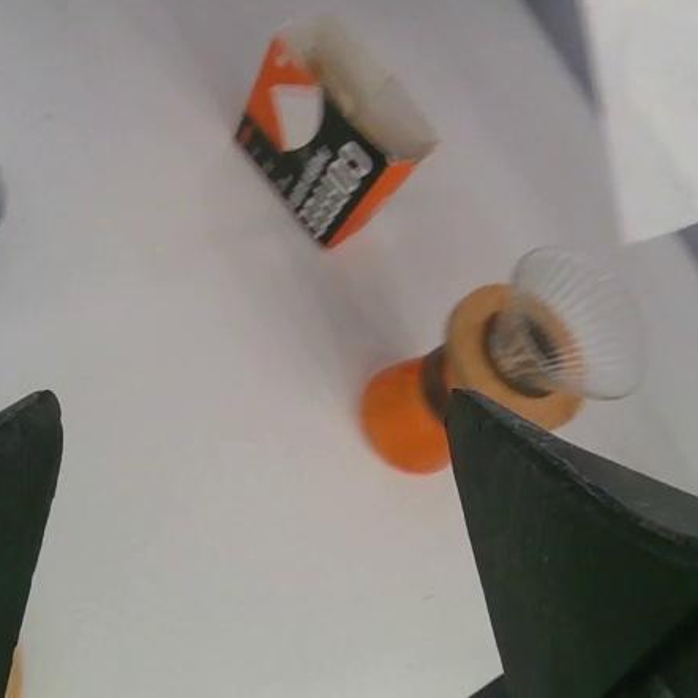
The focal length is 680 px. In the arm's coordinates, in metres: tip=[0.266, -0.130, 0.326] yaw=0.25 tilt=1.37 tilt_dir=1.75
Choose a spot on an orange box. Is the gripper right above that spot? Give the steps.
Orange box: pixel (333, 136)
Going straight down, the gripper lands at: (85, 575)
Offset right in the image ≈ 0.134 m
Offset up in the image ≈ 0.300 m
Image right, in the arm's axes = (cos(yaw), sin(yaw)) = (cos(0.25), sin(0.25)) = (0.969, 0.247)
Image up, in the arm's axes = (-sin(yaw), cos(yaw)) = (-0.247, 0.969)
Move = offset right * image right + offset up * image up = 0.134 * (0.969, 0.247) + 0.300 * (-0.247, 0.969) = (0.056, 0.324) m
Goal = tip + move = (0.266, -0.130) + (0.056, 0.324) = (0.322, 0.194) m
Length of the move = sqrt(0.056^2 + 0.324^2) = 0.329 m
Lined up (within 0.02 m)? 0.329 >= 0.02, so no
